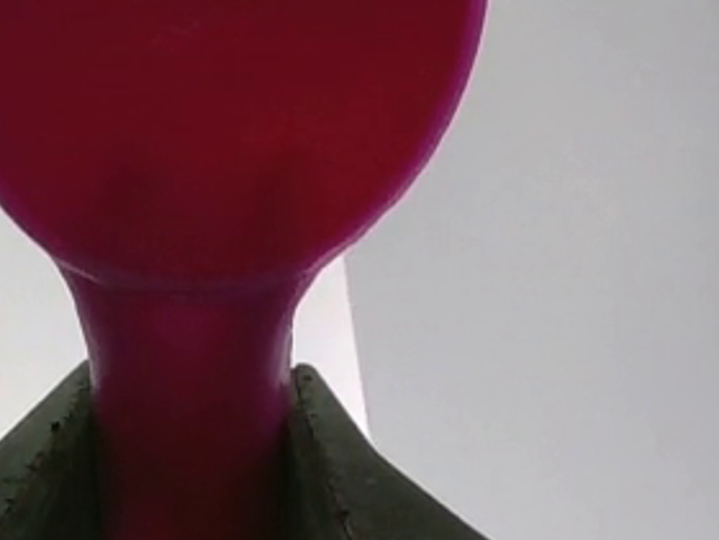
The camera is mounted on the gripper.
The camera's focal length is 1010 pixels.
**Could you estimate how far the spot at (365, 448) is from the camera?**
It's roughly 4.2 in from the lens.

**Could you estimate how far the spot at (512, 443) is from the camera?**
It's roughly 24.8 in from the lens.

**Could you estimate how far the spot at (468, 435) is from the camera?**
It's roughly 25.8 in from the lens.

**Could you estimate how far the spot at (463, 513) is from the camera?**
It's roughly 26.3 in from the lens.

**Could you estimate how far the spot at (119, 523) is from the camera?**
It's roughly 4.6 in from the lens.

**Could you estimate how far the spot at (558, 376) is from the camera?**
It's roughly 23.5 in from the lens.

